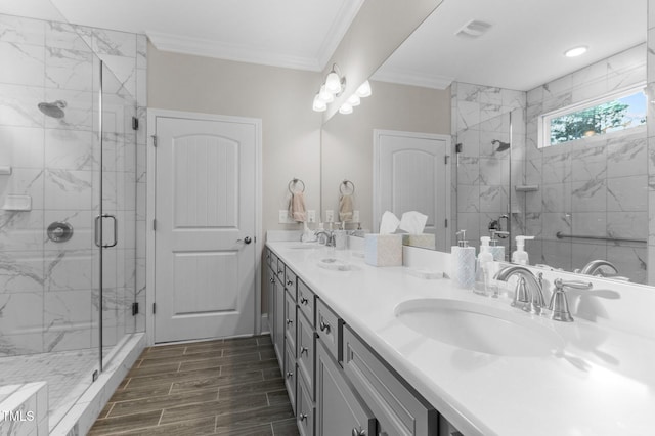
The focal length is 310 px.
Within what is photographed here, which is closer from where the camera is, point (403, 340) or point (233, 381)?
point (403, 340)

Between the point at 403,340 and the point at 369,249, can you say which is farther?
the point at 369,249

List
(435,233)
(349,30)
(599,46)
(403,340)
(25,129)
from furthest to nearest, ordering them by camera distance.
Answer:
(349,30) > (25,129) > (435,233) > (599,46) > (403,340)

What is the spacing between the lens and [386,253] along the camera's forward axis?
1.60 m

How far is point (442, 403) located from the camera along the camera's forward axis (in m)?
0.44

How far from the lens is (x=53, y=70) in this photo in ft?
6.10

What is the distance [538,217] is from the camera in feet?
3.08

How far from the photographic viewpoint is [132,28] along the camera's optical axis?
2518 mm

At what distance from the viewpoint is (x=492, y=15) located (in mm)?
1096

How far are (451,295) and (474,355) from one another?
46cm

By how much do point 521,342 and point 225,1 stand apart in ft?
8.57

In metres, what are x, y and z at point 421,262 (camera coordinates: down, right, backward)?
(0.22, 0.46, -1.50)

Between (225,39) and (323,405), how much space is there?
282 cm

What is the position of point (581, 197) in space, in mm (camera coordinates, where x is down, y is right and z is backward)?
(-55, 666, -811)

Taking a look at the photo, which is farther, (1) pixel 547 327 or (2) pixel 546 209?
(2) pixel 546 209

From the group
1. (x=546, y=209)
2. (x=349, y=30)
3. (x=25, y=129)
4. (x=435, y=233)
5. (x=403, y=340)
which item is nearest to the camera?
(x=403, y=340)

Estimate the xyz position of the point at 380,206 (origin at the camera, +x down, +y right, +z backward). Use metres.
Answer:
(-0.07, 0.32, -1.90)

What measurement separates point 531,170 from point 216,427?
5.93 ft

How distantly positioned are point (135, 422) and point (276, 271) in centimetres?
110

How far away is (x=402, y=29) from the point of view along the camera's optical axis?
1.67 m

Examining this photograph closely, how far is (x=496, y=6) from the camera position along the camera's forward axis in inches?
42.1

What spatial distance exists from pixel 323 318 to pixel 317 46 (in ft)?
8.26

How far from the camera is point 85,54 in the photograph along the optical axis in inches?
80.1
